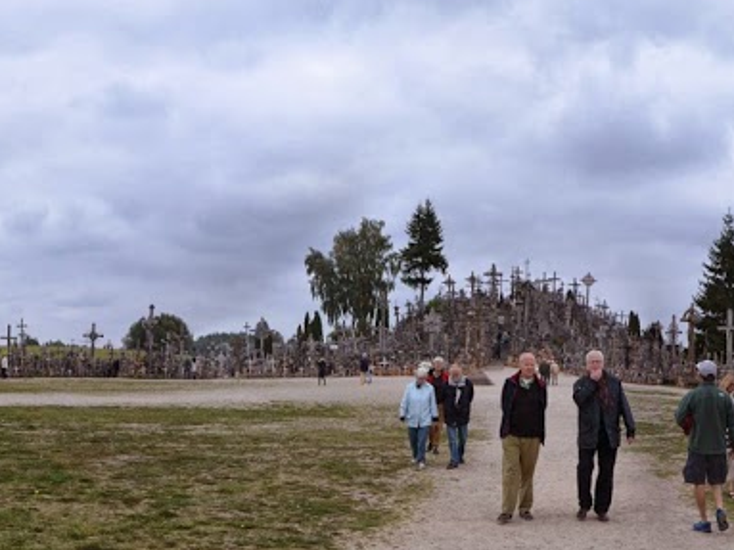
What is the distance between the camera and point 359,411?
37622 millimetres

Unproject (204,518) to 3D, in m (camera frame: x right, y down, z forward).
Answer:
(-1.66, 2.47, 16.45)

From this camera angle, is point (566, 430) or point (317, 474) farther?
point (566, 430)

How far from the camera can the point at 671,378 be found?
65.0 metres

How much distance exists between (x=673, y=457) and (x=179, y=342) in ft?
156

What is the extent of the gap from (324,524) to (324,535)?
31.4 inches

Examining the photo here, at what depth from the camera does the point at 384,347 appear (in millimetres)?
71452

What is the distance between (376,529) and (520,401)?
6.11ft

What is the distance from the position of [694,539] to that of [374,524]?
9.86 ft

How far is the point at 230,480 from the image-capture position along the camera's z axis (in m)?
20.0

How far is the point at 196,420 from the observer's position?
3223 centimetres

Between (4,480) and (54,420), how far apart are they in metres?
11.7

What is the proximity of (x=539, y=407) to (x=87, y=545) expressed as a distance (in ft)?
15.1

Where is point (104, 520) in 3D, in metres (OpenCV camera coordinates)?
(-2.61, 2.45, 16.01)

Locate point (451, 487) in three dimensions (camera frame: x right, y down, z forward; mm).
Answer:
(959, 2552, 19915)

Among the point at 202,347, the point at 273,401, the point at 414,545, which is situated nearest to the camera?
the point at 414,545

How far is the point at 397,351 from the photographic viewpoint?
236 ft

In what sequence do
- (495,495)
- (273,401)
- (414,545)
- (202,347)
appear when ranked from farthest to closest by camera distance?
(202,347) > (273,401) > (495,495) > (414,545)

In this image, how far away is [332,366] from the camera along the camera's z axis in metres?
71.1

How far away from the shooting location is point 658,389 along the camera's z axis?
190 feet

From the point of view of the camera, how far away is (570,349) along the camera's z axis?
71716 mm

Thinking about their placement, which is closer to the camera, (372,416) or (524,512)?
(524,512)

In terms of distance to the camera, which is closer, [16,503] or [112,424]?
[16,503]
